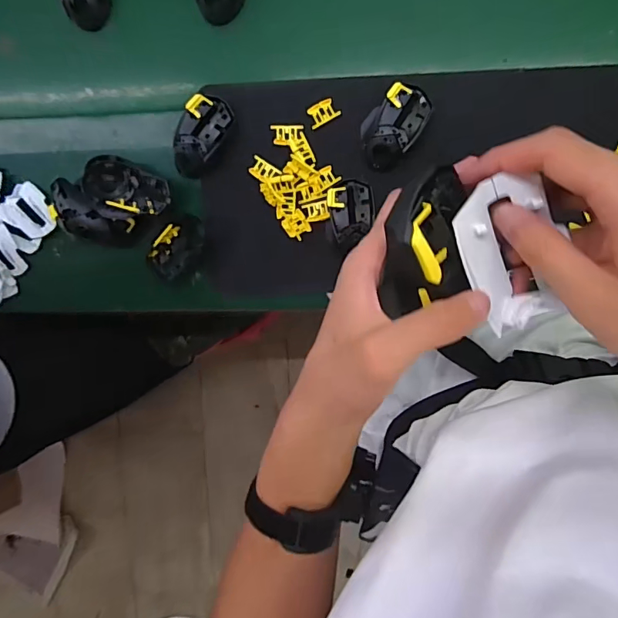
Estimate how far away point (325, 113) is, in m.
0.630
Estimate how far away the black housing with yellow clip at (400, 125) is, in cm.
61.7
